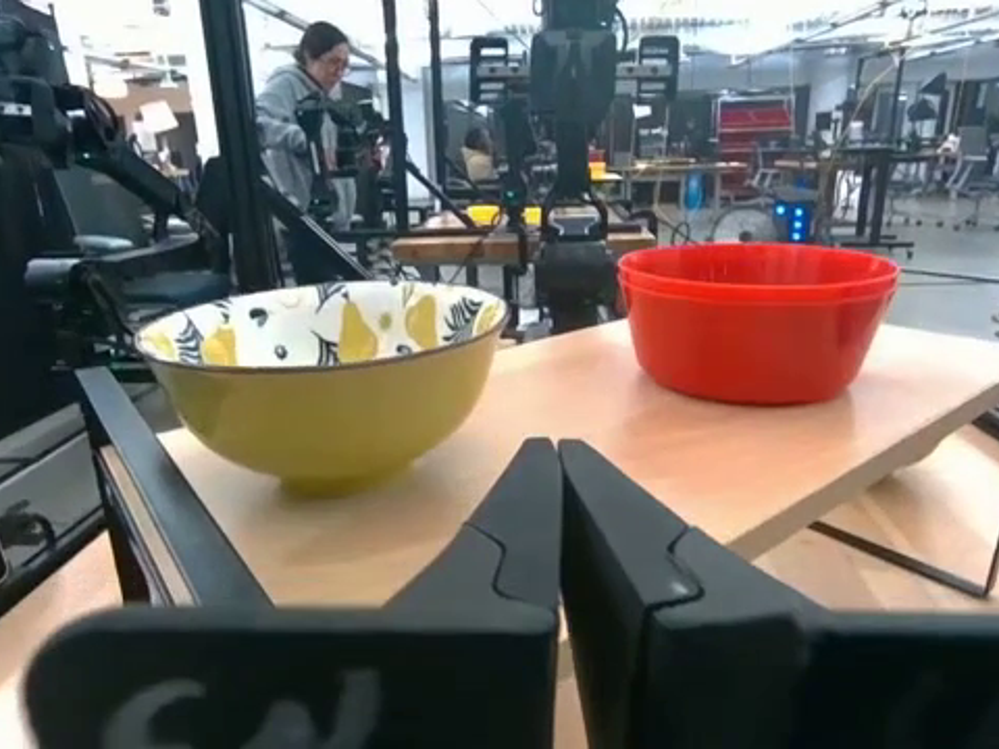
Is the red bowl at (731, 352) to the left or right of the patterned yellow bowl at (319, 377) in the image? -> right
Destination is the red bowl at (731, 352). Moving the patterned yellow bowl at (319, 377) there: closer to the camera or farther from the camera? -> farther
